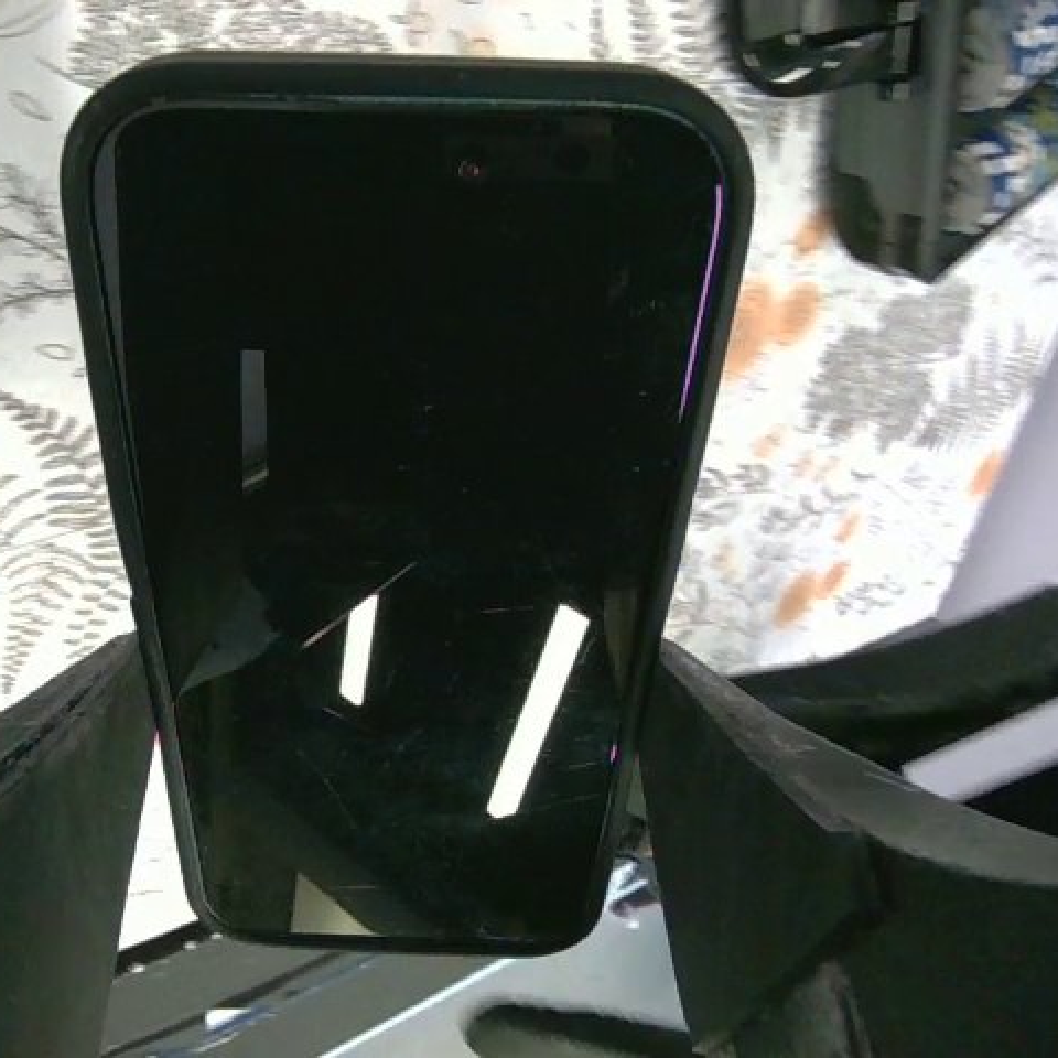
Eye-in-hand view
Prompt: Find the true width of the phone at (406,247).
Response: 7.3 cm.

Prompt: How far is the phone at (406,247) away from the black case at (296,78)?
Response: 2.0 cm.

